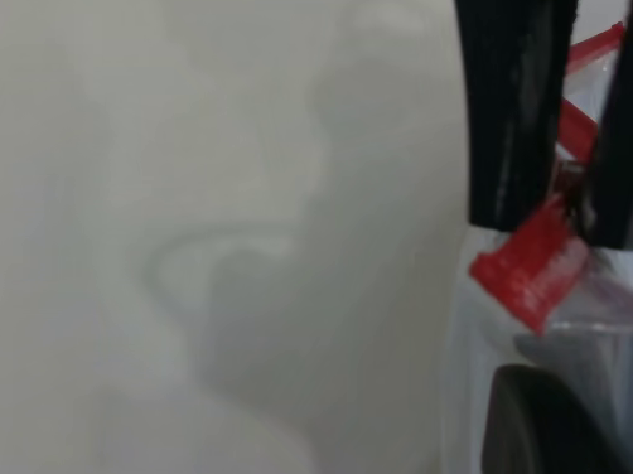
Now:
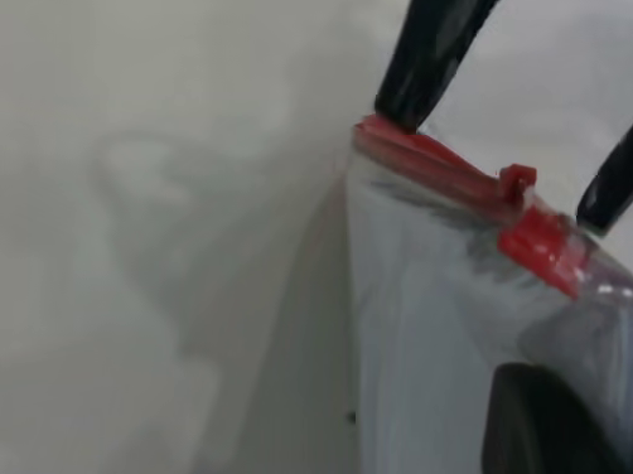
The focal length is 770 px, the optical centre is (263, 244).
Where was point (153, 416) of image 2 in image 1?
out of view
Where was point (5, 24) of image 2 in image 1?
[33, 167]
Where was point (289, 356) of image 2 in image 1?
[396, 406]
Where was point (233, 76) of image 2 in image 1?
[260, 133]
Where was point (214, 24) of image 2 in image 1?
[227, 89]
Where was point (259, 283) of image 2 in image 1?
[343, 338]
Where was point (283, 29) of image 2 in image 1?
[296, 66]
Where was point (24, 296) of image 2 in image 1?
[118, 430]
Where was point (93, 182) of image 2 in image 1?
[153, 291]
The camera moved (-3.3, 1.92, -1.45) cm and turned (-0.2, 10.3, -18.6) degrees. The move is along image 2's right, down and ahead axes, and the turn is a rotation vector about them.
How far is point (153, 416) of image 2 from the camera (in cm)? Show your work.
Same point in image 1: out of view, so can't triangulate
Estimated depth ≈ 27.2 cm
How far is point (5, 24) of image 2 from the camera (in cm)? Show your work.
Same point in image 1: (33, 167)
Lens distortion: small
Corrected for the turn = (33, 167) rotated by (0.2, -10.3, 18.6) degrees = (-85, 61)
Shift in x = -85 − 5 = -90 px
Pixels from centre = -85 − 263 = -348 px
Depth = (focal length × move right − pixels from centre × move ahead) / shift = (770 × (-3.3) − (-348) × (-1.45)) / (-90) = (-2541 − 504.6) / (-90) = -3045.6 / (-90) = 33.8 cm
